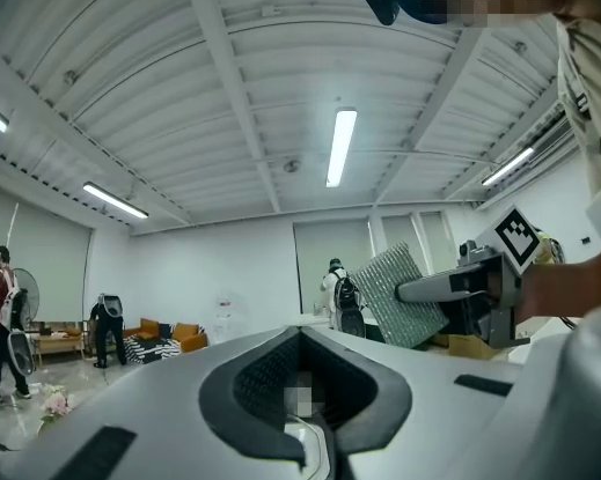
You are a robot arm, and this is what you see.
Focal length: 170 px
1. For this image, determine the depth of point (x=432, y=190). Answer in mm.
3215 mm
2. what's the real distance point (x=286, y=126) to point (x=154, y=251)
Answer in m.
3.853 m
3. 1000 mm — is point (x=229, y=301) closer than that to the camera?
no
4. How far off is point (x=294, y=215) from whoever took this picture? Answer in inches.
138.1 in
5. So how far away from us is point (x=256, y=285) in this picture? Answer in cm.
309.7 cm
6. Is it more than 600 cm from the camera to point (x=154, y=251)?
no
